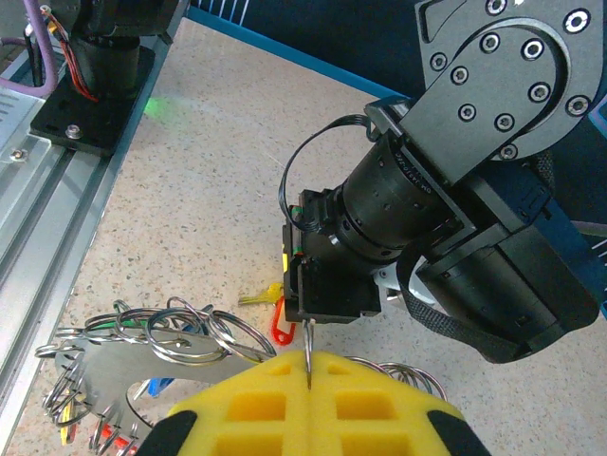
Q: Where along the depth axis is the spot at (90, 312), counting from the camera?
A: It's about 26.8 cm away.
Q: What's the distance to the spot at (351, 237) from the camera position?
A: It's 21.4 cm away.
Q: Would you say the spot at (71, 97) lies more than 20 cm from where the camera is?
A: yes
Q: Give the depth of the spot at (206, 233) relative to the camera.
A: Roughly 35.1 cm from the viewpoint.
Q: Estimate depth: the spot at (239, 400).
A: Somewhere near 7.0 cm.
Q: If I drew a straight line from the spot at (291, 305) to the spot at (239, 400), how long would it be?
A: Estimated: 20.3 cm.
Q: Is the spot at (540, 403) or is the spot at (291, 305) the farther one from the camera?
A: I think the spot at (540, 403).
